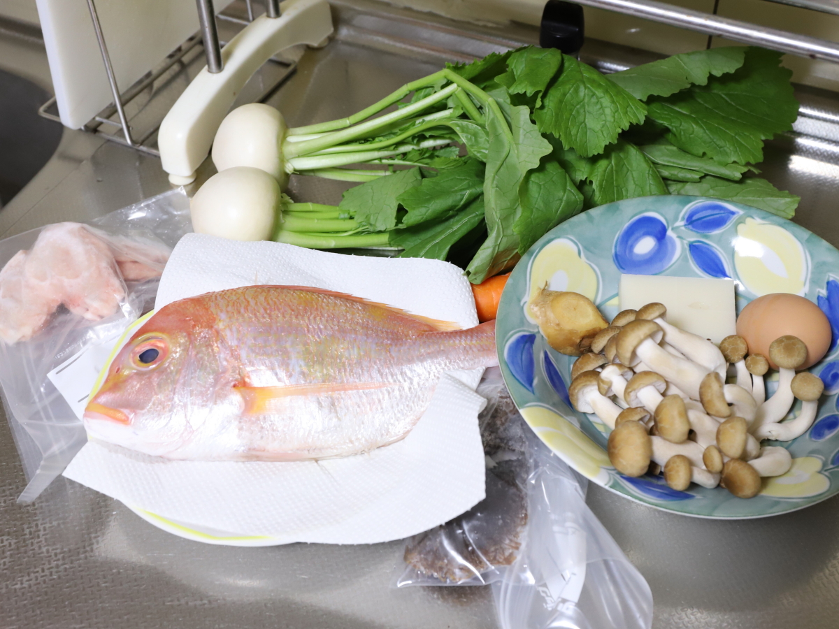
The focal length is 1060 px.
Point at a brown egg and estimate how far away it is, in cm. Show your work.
Position in the image: (784, 323)
Endpoints: (737, 317), (830, 334)
Apparent size = √((830 − 737)² + (334 − 317)²) = 95 px
Physical size ≈ 5.5 cm
Distance = focal length × physical size ÷ apparent size = 1060 × 5.5 ÷ 95 = 61.4 cm
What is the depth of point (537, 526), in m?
0.61
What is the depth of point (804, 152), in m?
0.85
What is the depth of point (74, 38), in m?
0.78
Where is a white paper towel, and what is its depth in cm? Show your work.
Position in the image: (312, 486)
Endpoints: (67, 475), (477, 378)
Apparent size = √((477 − 67)² + (475 − 378)²) = 421 px
Physical size ≈ 24.6 cm
Distance = focal length × physical size ÷ apparent size = 1060 × 24.6 ÷ 421 = 61.9 cm
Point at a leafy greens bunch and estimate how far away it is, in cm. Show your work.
Position in the image: (552, 152)
Endpoints: (284, 214), (796, 101)
Apparent size = √((796 − 284)² + (214 − 101)²) = 524 px
Physical size ≈ 35.5 cm
Distance = focal length × physical size ÷ apparent size = 1060 × 35.5 ÷ 524 = 71.8 cm
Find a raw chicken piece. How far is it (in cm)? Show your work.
Position in the image: (75, 270)
Endpoints: (39, 235), (116, 310)
Apparent size = √((116 − 39)² + (310 − 235)²) = 107 px
Physical size ≈ 7.2 cm
Distance = focal length × physical size ÷ apparent size = 1060 × 7.2 ÷ 107 = 71.3 cm
